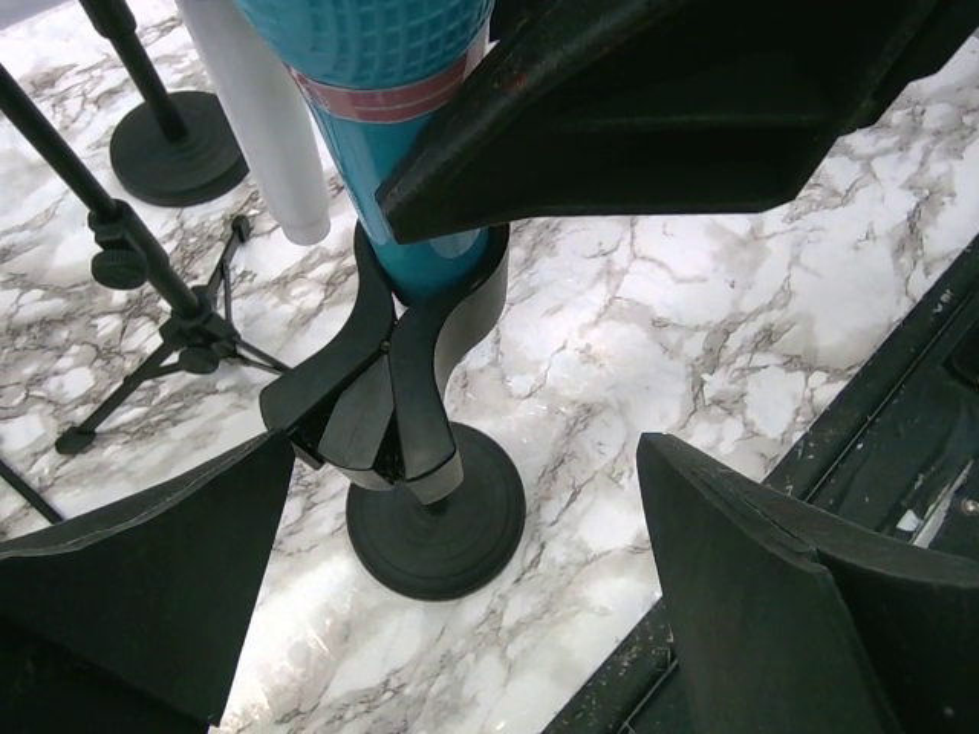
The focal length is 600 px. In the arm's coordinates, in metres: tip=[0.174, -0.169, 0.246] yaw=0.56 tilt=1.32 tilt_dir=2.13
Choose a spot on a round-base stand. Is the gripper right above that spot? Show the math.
Round-base stand: pixel (439, 551)
Where the gripper would land: (467, 449)
Error right in the picture ≈ -0.017 m
Error up in the picture ≈ 0.010 m (measured in the arm's xy plane; from this camera angle, the point appears below the landing spot)
Picture right, in the arm's axes = (cos(yaw), sin(yaw)) = (cos(0.56), sin(0.56)) = (0.847, 0.531)
Picture up, in the arm's axes = (-sin(yaw), cos(yaw)) = (-0.531, 0.847)
Move = error right · picture right + error up · picture up = -0.017 · (0.847, 0.531) + 0.010 · (-0.531, 0.847) = (-0.020, -0.001) m
Target = tip + move = (0.174, -0.169) + (-0.020, -0.001) = (0.154, -0.170) m
Distance to move = √((-0.020)² + (-0.001)²) = 0.02002 m
Lined up (within 0.02 m)? 0.02002 ≥ 0.02, so no
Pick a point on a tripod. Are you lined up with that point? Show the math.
Tripod: pixel (199, 335)
Where the gripper would land: (467, 449)
Error right in the picture ≈ -0.159 m
Error up in the picture ≈ 0.122 m
Picture right, in the arm's axes = (cos(yaw), sin(yaw)) = (cos(0.56), sin(0.56)) = (0.847, 0.531)
Picture up, in the arm's axes = (-sin(yaw), cos(yaw)) = (-0.531, 0.847)
Move = error right · picture right + error up · picture up = -0.159 · (0.847, 0.531) + 0.122 · (-0.531, 0.847) = (-0.199, 0.019) m
Target = tip + move = (0.174, -0.169) + (-0.199, 0.019) = (-0.025, -0.150) m
Distance to move = √((-0.199)² + 0.019²) = 0.200 m
Lined up (within 0.02 m)? 0.200 ≥ 0.02, so no
